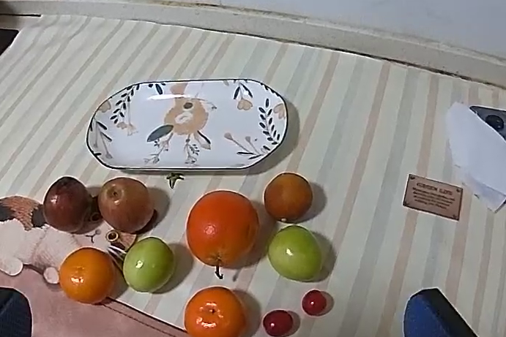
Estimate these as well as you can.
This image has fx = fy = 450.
Suppose the printed calico cat located at [9, 235] slid a tiny bit right within the picture. Would its on-screen distance from the big orange located at [213, 314] grow?
no
Should I tell a person facing the camera to turn to their right from the printed calico cat located at [9, 235] to find the big orange located at [213, 314]?
no
If a printer prints this photo starting from its bottom edge, which of the printed calico cat located at [9, 235] or the big orange located at [213, 314] gets printed first?
the big orange
If you moved each item into the custom-cut foam slot meant for the other, which would refuse to go in, the white oval plate located at [192, 123] or the big orange located at [213, 314]?
the white oval plate
If rows were numbered upward starting from the bottom edge, which of the big orange located at [213, 314] or the printed calico cat located at [9, 235] would be in a lower-numbered row?
the big orange
If the white oval plate located at [192, 123] and the big orange located at [213, 314] were moved into a crowded drawer, which would need the smaller clear patch, the big orange located at [213, 314] or the white oval plate located at [192, 123]?
the big orange
